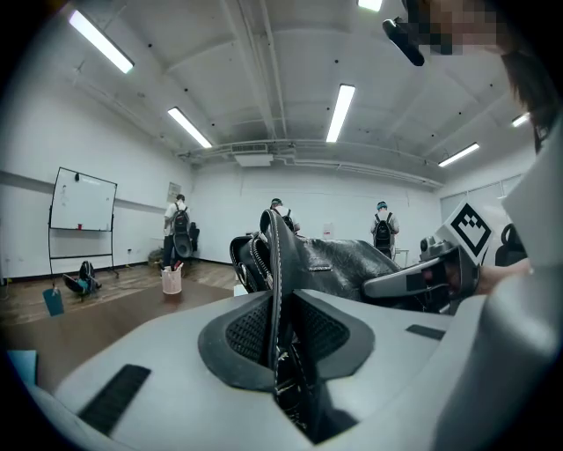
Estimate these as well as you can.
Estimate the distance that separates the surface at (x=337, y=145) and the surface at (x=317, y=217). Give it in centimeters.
212 centimeters

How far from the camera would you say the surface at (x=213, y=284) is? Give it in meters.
2.26 meters

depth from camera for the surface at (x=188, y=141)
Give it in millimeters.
2796 millimeters

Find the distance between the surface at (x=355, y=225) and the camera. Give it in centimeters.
337 centimeters

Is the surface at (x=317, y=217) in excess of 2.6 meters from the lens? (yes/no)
yes

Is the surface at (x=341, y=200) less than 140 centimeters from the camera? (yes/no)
no

